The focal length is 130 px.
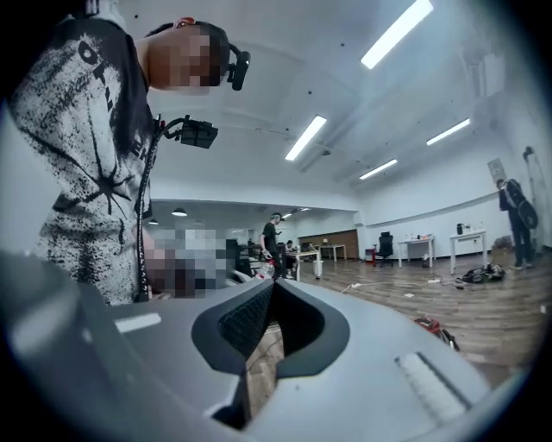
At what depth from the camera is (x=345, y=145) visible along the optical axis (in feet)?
9.545

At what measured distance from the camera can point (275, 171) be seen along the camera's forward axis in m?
3.789

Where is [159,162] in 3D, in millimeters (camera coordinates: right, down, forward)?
(-3019, -1419, 2615)

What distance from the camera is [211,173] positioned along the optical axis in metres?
3.127

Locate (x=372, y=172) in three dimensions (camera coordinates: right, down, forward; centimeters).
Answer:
(270.7, -123.9, 302.9)

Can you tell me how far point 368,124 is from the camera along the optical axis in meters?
2.167

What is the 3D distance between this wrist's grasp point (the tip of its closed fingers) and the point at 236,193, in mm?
3389

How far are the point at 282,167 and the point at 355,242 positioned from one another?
435.3cm

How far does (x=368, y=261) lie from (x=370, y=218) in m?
1.622

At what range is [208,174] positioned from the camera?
121.59 inches

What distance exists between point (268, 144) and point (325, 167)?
203.3cm

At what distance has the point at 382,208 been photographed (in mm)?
3930

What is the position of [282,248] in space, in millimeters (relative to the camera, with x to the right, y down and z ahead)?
(224, 880, 3611)

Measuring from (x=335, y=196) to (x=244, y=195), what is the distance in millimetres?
3251

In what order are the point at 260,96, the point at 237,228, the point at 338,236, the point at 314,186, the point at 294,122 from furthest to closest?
1. the point at 338,236
2. the point at 237,228
3. the point at 314,186
4. the point at 294,122
5. the point at 260,96

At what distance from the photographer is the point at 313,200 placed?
13.442 ft

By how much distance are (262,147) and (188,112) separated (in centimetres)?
194.8

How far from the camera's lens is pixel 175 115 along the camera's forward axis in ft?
6.611

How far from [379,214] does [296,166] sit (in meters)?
3.514

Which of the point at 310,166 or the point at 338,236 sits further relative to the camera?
the point at 338,236

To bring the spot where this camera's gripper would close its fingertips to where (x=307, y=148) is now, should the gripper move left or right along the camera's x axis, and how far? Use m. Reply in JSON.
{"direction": "right", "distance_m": 0.883}

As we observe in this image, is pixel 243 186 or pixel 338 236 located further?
pixel 338 236

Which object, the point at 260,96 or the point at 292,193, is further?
the point at 292,193

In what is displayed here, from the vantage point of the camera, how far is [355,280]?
2612 millimetres

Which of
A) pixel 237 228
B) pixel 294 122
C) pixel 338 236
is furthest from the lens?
pixel 338 236

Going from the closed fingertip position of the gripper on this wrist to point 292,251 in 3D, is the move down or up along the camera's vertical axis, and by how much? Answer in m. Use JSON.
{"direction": "down", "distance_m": 0.975}

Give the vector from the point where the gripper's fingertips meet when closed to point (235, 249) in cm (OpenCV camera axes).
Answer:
(-89.1, 69.8, 275.1)
